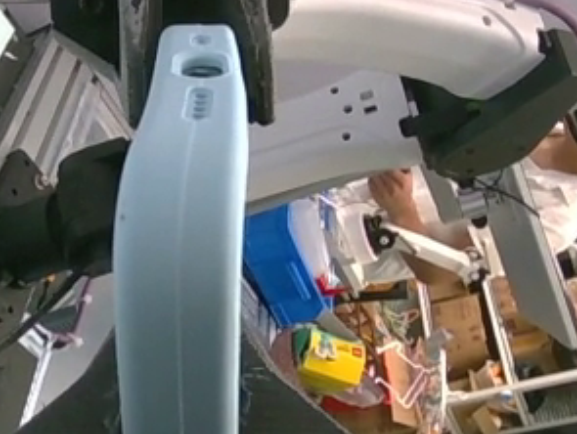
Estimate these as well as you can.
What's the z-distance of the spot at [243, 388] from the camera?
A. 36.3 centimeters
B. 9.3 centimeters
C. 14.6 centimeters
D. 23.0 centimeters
B. 9.3 centimeters

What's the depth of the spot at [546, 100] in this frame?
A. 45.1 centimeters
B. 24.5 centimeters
A. 45.1 centimeters

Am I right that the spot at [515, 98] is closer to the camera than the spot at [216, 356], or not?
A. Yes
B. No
B. No

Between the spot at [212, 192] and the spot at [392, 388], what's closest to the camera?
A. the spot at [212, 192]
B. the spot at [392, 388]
A. the spot at [212, 192]

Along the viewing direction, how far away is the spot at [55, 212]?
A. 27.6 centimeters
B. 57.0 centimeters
B. 57.0 centimeters

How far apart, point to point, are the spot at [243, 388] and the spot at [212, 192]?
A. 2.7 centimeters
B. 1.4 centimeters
A. 2.7 centimeters

